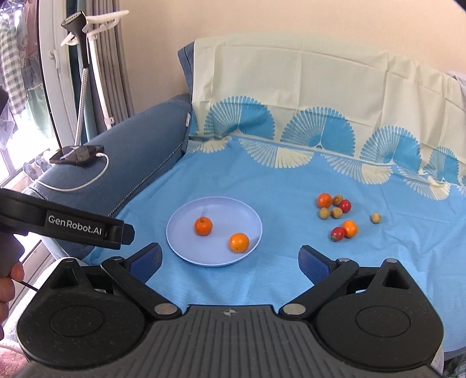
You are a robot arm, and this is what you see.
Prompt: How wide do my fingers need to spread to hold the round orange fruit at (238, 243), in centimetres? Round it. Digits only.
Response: 4

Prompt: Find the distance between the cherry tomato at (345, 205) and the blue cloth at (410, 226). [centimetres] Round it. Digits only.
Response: 20

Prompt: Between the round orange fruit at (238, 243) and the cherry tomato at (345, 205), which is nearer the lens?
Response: round orange fruit

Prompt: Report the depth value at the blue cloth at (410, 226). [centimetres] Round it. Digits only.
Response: 41

